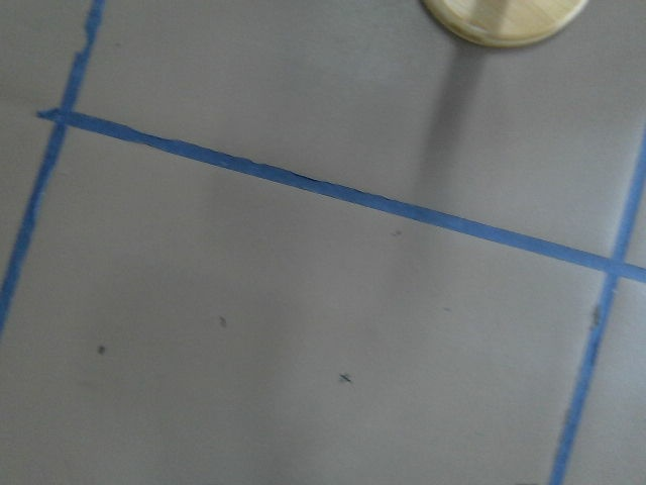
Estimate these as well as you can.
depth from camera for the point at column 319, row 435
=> Roughly 324 mm.
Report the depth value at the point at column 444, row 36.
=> Estimated at 333 mm.
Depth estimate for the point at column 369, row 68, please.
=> 330 mm, roughly.
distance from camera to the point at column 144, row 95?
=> I'd say 321 mm.
